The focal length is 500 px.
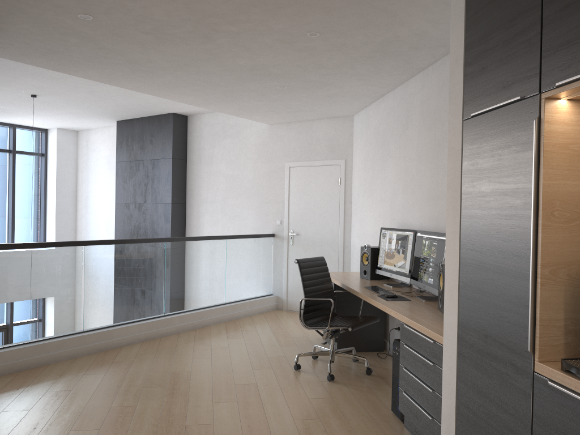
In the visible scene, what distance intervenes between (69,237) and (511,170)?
975 centimetres

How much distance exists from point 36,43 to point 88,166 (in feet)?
21.3

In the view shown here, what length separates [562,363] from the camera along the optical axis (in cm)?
185

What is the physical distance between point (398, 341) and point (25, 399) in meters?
2.75

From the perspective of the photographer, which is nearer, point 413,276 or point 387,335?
point 413,276

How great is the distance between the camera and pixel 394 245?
184 inches

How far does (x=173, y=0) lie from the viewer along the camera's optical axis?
3080 millimetres

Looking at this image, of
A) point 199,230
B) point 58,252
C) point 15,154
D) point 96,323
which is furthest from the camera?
point 15,154

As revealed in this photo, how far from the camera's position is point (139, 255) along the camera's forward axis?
5.43 m

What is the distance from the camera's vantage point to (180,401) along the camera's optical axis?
3.70m

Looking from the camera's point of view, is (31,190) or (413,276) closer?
(413,276)

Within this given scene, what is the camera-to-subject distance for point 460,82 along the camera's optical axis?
259cm

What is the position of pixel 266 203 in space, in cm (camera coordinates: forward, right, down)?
(743, -35, -21)

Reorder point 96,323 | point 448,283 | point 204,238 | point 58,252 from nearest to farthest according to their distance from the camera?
1. point 448,283
2. point 58,252
3. point 96,323
4. point 204,238

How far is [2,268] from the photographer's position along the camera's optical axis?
14.1 feet

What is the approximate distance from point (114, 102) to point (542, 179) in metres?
6.76

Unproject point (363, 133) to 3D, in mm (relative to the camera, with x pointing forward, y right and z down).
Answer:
(6150, 905, -1030)

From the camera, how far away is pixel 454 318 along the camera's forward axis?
2603 mm

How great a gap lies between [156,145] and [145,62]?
412 cm

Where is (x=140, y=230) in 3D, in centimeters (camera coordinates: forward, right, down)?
(864, -258, 23)

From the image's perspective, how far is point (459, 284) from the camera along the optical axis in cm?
257

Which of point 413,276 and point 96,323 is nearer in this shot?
point 413,276

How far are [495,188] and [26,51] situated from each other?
3842mm
